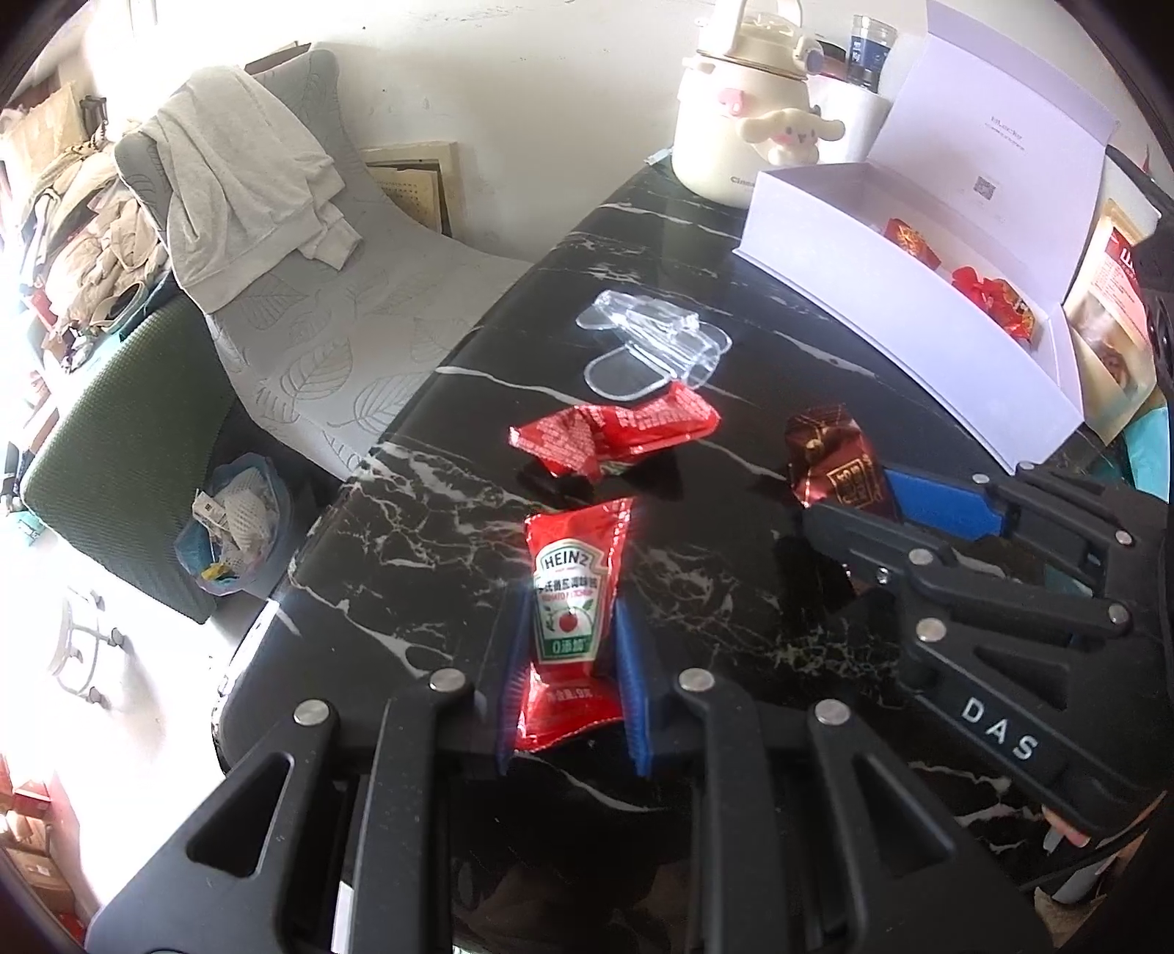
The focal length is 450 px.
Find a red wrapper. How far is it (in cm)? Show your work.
Pixel: (580, 439)
Edge pixels: (539, 459), (704, 401)
Size in pixels = sqrt((704 - 539)**2 + (459 - 401)**2) = 175 px
Actual size ~ 5.8 cm
Depth = focal length * actual size / size in pixels = 450 * 5.8 / 175 = 14.9 cm
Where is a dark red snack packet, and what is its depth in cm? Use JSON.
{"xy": [833, 459], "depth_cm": 14.1}
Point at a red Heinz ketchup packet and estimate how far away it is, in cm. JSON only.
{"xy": [577, 548], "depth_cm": 12.1}
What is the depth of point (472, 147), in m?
0.652
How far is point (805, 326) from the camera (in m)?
0.206
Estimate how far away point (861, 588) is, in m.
0.129
